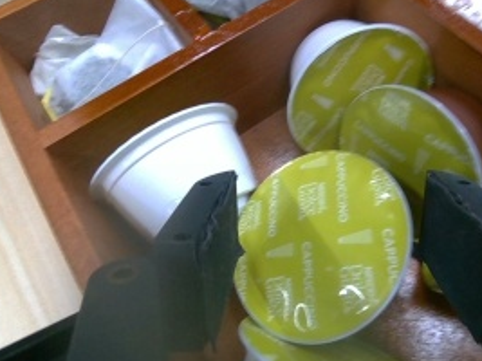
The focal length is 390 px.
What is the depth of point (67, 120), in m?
0.12
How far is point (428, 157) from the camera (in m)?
0.11
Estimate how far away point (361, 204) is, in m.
0.10
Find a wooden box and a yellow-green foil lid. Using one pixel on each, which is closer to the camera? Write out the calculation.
Wooden box: pixel (230, 67), depth ≈ 13.4 cm
Yellow-green foil lid: pixel (325, 221), depth ≈ 10.7 cm
Compare the depths: 10.7 < 13.4
Closer: yellow-green foil lid
